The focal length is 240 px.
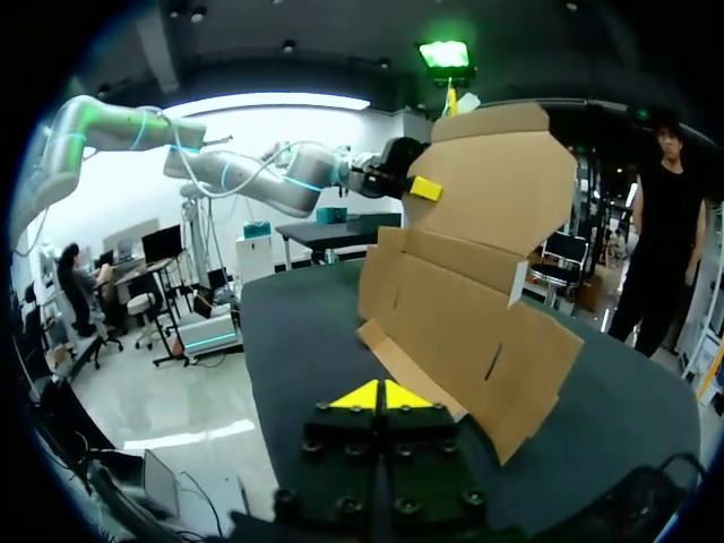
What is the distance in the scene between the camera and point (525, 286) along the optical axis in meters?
2.360

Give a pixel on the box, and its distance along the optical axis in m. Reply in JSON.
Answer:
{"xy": [475, 307], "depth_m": 0.235}

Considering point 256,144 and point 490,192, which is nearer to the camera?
point 490,192

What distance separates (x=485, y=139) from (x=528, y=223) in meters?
0.126

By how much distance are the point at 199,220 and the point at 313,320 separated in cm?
157.9

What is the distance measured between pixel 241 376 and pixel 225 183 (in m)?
1.302

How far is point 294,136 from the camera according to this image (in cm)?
257.9

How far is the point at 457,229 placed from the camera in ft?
0.853

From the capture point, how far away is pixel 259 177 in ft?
1.357

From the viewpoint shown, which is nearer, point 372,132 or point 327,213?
point 327,213

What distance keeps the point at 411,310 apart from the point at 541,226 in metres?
0.212

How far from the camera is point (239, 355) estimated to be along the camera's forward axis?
1.460 m

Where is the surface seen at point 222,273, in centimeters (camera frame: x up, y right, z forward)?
(14.9, -132.9, 169.2)

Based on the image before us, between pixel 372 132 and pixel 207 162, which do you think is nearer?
pixel 207 162

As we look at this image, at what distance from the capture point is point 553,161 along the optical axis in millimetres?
149

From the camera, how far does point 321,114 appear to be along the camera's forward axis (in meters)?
2.651

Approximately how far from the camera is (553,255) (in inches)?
54.29

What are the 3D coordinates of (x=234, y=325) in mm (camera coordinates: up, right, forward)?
(-245, -1026, 1451)
